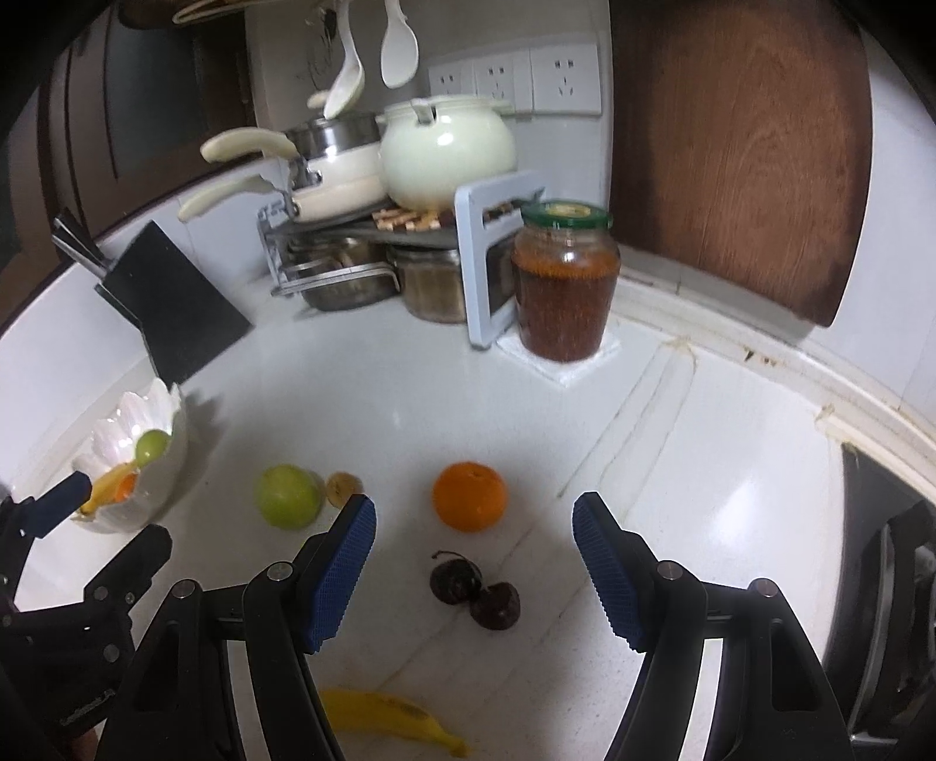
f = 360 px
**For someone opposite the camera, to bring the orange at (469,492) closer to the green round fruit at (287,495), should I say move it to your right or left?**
right

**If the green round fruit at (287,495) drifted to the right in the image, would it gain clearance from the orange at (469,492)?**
no

